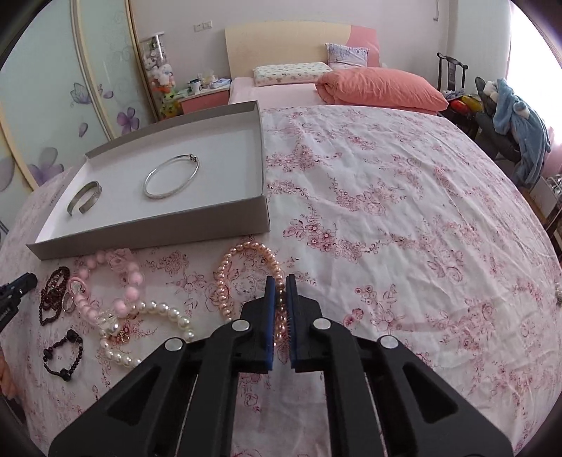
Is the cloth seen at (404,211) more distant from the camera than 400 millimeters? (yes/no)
No.
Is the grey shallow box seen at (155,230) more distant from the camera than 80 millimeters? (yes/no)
Yes.
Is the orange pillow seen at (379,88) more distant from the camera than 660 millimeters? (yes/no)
Yes.
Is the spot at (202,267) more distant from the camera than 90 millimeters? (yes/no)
Yes.
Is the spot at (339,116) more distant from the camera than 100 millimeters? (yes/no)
Yes.
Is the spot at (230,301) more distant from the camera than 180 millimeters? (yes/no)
No.
